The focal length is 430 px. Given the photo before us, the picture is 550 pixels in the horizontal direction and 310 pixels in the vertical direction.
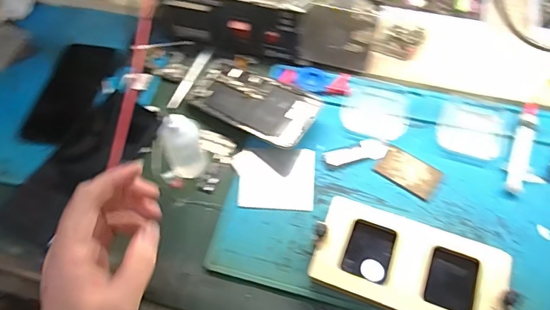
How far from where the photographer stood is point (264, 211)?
0.411 meters

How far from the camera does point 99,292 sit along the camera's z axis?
0.278 meters

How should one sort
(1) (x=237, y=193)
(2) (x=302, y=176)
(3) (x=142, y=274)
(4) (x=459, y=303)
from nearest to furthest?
(3) (x=142, y=274), (4) (x=459, y=303), (1) (x=237, y=193), (2) (x=302, y=176)

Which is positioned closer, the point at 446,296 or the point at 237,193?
the point at 446,296

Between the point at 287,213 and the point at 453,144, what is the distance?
0.601 feet

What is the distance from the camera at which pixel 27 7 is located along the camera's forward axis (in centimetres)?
57.3

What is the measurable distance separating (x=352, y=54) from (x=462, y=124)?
14.1 cm

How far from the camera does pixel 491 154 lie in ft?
1.398

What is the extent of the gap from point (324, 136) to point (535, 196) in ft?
0.686

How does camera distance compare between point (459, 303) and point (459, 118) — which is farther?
point (459, 118)

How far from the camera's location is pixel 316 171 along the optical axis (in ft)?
1.417

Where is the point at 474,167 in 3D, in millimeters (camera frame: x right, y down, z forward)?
(197, 13, 424)

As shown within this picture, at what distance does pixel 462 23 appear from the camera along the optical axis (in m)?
0.524

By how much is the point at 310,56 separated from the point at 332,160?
0.448ft

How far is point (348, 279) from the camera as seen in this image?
14.26 inches

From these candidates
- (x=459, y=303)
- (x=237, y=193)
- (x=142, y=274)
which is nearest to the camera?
(x=142, y=274)

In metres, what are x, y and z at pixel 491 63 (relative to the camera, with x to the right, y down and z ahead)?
(0.257, -0.109, 0.509)

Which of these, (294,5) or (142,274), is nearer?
(142,274)

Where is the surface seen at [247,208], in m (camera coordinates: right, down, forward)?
(-0.026, 0.051, 0.411)

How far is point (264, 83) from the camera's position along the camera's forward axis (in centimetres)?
46.7

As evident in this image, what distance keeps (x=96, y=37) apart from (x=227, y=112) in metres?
0.226

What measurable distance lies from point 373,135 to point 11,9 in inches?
19.20

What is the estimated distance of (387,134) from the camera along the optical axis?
0.448 metres
